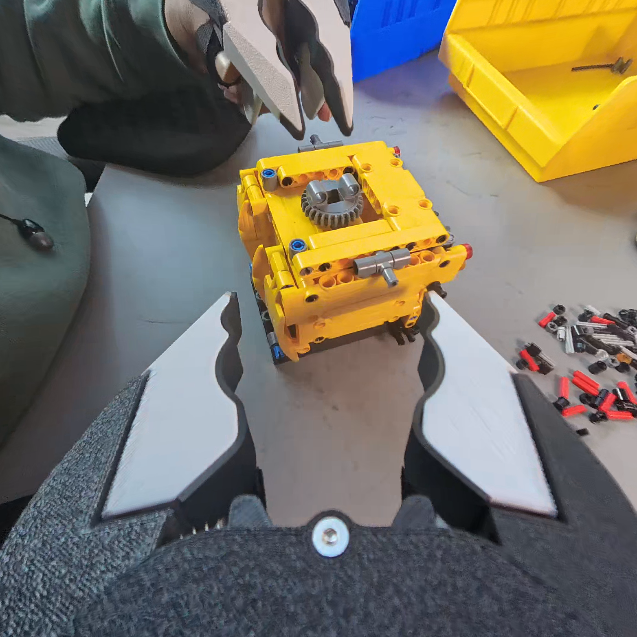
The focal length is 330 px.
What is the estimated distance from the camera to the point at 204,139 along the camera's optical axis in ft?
1.036

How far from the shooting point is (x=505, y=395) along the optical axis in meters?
0.080

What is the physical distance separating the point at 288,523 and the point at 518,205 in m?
0.331

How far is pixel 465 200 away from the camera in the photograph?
1.018ft

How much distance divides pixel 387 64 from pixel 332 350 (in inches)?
15.93

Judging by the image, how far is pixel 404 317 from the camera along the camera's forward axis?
0.195 m

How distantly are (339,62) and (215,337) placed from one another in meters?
0.176

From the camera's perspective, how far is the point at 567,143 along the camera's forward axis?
273 millimetres

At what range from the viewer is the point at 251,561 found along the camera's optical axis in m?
0.049

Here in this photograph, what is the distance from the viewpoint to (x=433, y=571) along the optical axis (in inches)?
1.82

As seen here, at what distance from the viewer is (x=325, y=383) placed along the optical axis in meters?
0.216

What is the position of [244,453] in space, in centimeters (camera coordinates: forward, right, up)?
(7.1, -1.6, -2.9)

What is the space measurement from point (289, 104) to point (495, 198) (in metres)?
0.233

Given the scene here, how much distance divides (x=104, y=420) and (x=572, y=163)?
41.3 cm

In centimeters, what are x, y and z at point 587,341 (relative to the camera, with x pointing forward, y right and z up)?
(23.2, 20.0, -1.7)

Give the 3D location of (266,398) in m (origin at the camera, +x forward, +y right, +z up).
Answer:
(0.210, -0.032, -0.052)

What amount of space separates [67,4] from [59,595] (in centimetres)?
39.0

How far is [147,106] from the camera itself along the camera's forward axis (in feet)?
1.087
